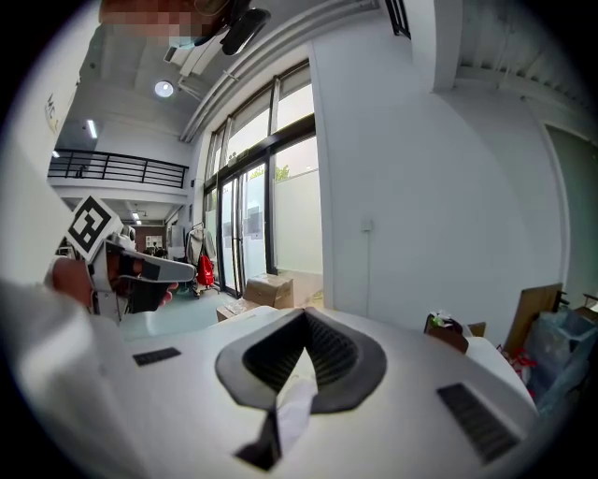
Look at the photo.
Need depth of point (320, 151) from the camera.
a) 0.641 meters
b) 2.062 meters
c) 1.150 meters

c

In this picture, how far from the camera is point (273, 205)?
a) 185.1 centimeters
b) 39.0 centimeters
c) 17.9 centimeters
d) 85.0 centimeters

a

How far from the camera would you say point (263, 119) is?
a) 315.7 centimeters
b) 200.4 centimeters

b

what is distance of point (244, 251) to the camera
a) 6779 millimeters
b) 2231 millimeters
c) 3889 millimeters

b

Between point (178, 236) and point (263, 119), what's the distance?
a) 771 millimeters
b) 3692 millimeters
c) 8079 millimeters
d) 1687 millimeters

b

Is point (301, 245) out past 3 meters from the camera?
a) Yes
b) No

b

